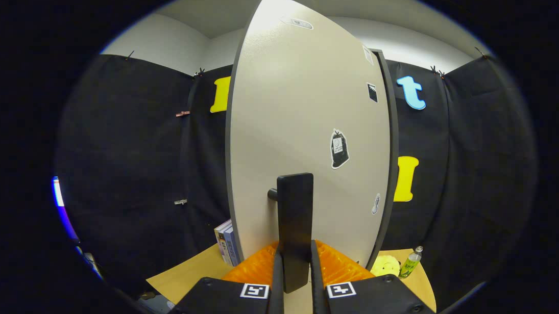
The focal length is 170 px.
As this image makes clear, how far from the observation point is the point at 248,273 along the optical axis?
0.084 m

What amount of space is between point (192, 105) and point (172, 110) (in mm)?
161

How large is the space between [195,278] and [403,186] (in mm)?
1198

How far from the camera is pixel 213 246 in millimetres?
775

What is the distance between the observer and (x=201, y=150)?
1.003 meters

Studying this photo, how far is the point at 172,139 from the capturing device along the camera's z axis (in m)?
0.978

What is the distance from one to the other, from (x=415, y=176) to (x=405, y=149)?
19.3 centimetres

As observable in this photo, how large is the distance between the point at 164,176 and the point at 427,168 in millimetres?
1620

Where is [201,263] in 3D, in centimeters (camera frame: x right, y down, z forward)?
(-41.5, 58.5, 60.1)

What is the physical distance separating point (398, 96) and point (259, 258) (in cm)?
104.4

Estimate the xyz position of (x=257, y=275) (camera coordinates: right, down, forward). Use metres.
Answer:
(-0.018, 0.088, 0.082)

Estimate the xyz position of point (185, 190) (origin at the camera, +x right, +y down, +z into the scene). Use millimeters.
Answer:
(-671, 250, 1029)

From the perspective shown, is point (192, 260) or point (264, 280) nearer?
point (264, 280)

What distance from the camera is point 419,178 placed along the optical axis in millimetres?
699

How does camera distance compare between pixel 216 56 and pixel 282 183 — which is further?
pixel 216 56

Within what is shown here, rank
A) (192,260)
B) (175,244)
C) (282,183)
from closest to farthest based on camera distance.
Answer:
(282,183) → (192,260) → (175,244)

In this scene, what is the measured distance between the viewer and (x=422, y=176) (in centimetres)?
69.1

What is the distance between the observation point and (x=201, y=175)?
102.0 centimetres

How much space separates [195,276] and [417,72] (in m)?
1.792

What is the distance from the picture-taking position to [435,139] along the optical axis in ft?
2.131

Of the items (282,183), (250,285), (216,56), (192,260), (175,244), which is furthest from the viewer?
(216,56)

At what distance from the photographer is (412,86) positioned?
677mm

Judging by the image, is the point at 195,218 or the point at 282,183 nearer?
the point at 282,183
